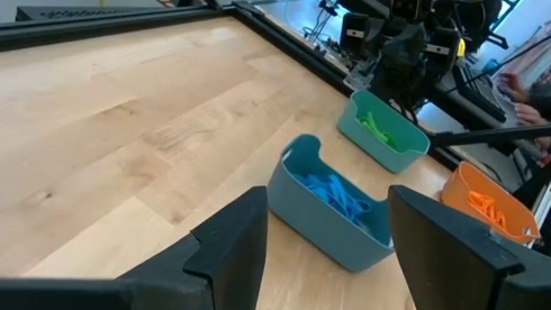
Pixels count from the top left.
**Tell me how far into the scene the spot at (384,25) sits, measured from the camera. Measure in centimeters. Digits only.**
56.8

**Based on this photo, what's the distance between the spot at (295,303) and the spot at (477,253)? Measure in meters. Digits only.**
0.283

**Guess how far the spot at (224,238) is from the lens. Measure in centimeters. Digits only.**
7.3

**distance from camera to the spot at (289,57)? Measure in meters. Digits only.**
0.762

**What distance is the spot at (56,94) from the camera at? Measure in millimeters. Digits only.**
367

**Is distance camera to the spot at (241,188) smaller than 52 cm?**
yep

